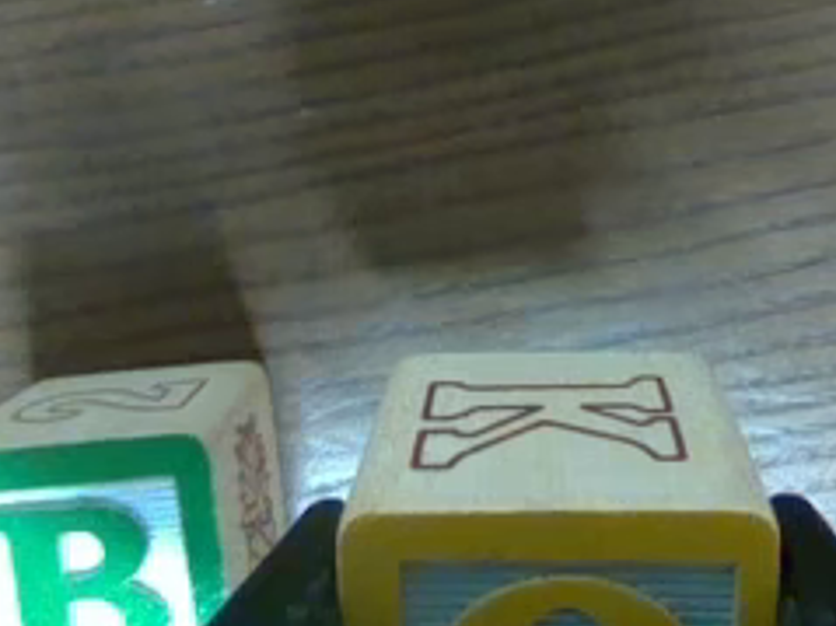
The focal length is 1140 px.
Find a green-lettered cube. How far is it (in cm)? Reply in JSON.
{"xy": [99, 498], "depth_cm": 11.4}
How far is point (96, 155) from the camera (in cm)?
14.1
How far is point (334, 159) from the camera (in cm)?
14.2
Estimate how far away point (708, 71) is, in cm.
14.3
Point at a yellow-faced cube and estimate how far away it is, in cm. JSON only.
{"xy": [561, 540], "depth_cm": 7.3}
